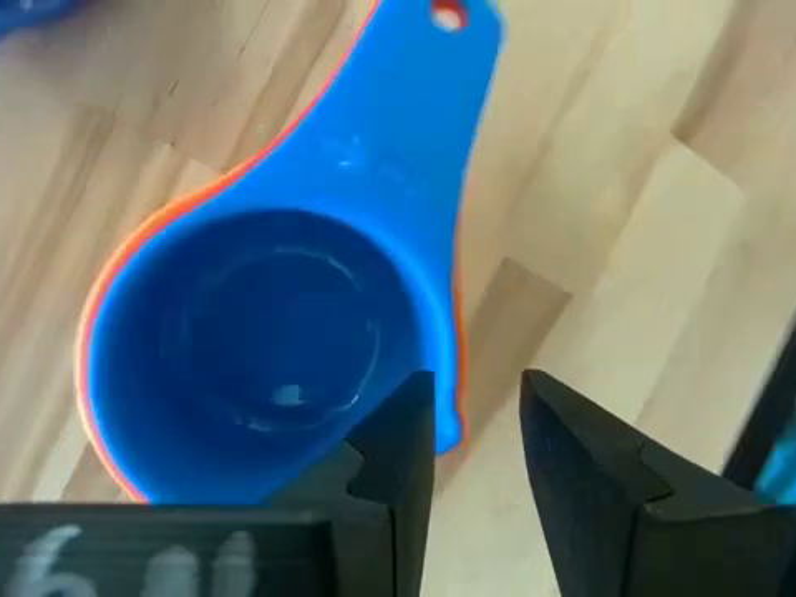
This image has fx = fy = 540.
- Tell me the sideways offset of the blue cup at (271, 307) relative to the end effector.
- Maybe 2.2 inches left.
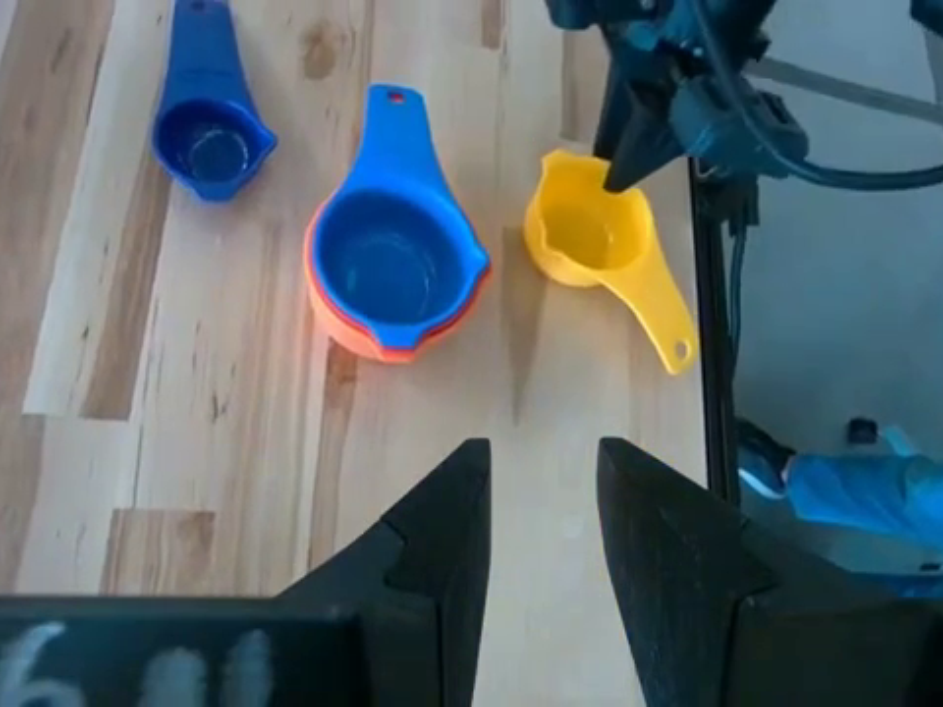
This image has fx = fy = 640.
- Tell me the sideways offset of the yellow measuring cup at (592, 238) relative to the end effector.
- Maybe 1.9 inches right.
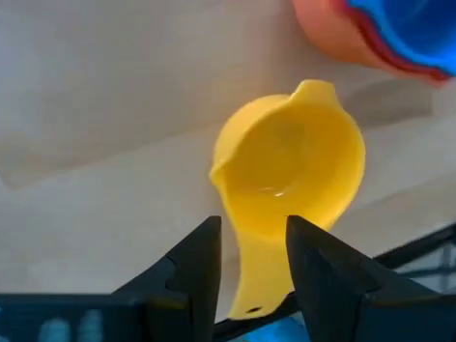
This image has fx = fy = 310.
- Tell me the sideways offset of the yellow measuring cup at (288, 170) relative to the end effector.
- Maybe 0.9 inches right.
